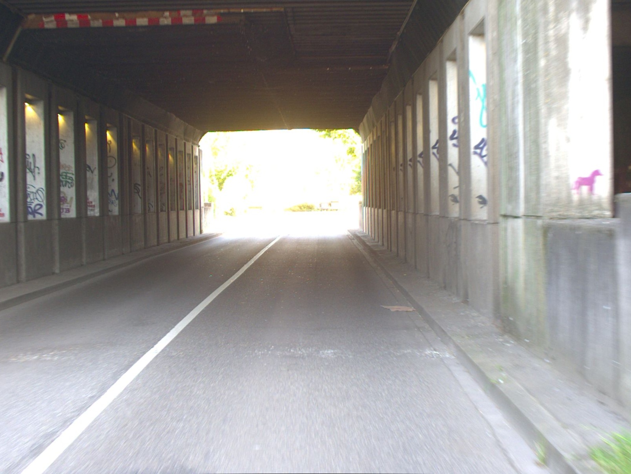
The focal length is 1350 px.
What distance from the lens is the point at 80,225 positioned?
28456 millimetres

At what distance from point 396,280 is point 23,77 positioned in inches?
301

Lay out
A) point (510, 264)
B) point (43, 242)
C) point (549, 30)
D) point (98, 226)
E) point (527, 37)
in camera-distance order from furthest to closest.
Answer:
1. point (98, 226)
2. point (43, 242)
3. point (510, 264)
4. point (527, 37)
5. point (549, 30)

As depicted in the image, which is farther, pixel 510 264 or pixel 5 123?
pixel 5 123

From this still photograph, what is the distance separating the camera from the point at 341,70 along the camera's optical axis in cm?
3290

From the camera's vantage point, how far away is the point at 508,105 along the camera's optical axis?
14.6 meters

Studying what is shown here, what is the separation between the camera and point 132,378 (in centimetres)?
1179

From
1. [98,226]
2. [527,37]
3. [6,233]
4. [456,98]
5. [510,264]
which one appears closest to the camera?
[527,37]

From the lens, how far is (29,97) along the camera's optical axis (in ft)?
79.1

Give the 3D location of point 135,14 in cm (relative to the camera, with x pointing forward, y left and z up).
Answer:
(2340, 312, 383)

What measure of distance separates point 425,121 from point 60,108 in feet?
24.1

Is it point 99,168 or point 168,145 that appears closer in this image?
point 99,168

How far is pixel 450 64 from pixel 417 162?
9.16m

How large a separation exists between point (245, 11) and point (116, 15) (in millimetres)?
2241

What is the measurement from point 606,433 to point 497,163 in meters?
9.32

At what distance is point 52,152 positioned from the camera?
26323mm

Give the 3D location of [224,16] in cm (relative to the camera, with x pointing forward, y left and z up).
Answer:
(2333, 157, 377)

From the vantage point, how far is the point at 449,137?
23155 mm

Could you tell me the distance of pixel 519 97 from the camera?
43.6ft

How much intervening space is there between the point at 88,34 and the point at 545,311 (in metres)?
14.8

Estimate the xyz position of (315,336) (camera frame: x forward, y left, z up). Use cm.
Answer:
(1512, 0, -111)

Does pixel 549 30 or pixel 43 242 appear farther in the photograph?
pixel 43 242

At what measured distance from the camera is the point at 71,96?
27840 mm
